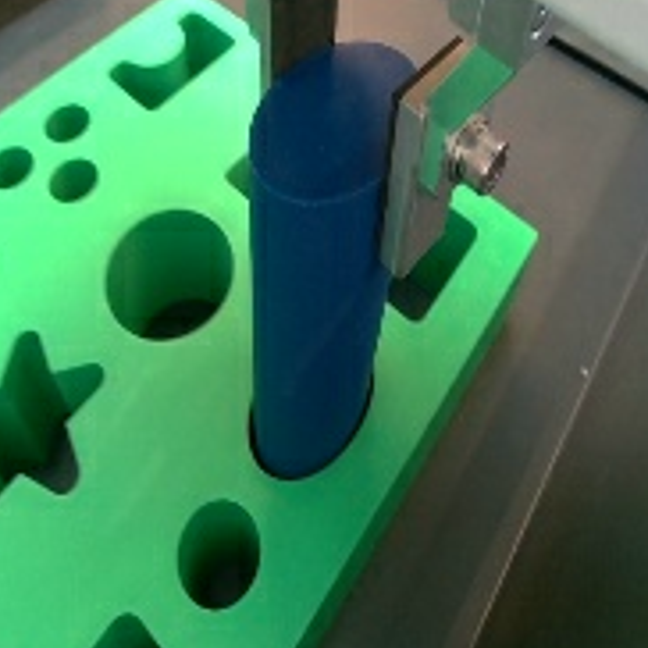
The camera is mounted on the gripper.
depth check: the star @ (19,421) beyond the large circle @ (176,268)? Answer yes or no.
No.
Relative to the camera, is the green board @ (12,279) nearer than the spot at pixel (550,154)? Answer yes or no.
Yes.
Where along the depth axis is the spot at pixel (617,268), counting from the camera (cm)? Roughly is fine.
That's 31 cm.
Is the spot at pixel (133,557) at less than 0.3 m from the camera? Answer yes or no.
Yes.
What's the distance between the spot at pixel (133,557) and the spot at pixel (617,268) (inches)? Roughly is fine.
The distance is about 11 in.
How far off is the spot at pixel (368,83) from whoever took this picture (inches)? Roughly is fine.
5 in or so.
